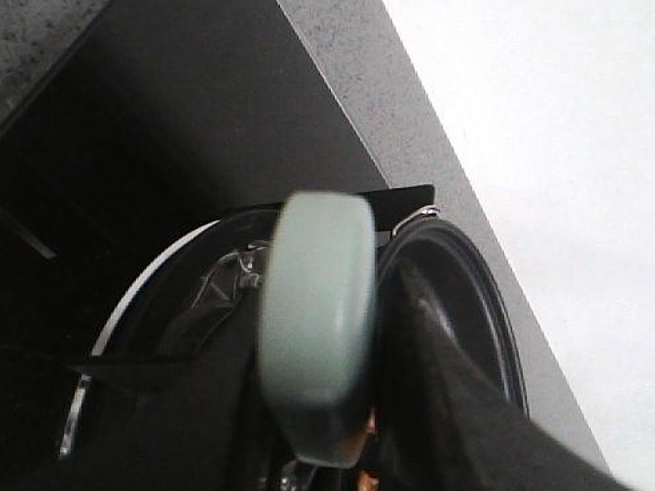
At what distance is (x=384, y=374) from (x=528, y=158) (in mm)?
389

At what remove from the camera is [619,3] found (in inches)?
13.77

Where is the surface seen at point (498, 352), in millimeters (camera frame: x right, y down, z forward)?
(72, 45, 279)

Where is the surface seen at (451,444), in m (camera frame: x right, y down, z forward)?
(0.014, 0.022, 0.075)

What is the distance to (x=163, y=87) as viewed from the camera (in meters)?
0.238

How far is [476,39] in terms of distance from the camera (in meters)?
0.398

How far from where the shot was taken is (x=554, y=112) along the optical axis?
0.424 metres

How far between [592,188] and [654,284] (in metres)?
0.121

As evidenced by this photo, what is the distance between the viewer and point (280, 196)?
11.59 inches

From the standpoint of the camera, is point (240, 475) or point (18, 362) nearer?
point (240, 475)

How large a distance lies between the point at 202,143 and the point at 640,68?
10.74 inches

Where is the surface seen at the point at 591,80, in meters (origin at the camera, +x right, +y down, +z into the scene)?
(0.163, -0.101, 0.396)

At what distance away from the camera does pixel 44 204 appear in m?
0.196

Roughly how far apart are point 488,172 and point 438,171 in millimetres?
59

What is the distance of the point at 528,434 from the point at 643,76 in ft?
1.205

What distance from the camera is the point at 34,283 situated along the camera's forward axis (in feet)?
0.631

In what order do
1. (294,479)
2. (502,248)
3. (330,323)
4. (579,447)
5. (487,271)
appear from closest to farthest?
(330,323)
(294,479)
(487,271)
(502,248)
(579,447)

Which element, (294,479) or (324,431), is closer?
(324,431)

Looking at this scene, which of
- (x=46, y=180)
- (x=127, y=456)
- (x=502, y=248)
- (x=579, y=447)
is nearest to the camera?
(x=127, y=456)

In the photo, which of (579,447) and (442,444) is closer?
(442,444)

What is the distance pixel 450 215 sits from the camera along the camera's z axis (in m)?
0.464

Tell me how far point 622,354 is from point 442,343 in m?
0.600

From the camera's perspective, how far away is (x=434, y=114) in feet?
1.494
